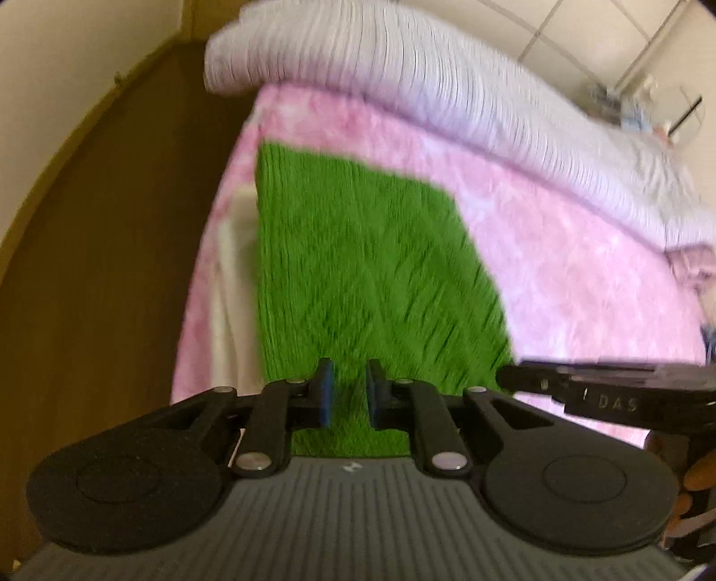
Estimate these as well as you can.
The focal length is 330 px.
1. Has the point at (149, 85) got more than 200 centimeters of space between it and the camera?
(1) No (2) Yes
1
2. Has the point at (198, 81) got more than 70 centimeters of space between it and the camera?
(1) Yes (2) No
1
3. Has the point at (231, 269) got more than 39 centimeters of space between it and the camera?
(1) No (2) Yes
1
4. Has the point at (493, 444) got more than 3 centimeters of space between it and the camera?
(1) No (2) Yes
2
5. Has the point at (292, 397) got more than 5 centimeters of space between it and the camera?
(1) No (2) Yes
2
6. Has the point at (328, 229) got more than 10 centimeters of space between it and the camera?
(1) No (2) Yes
2
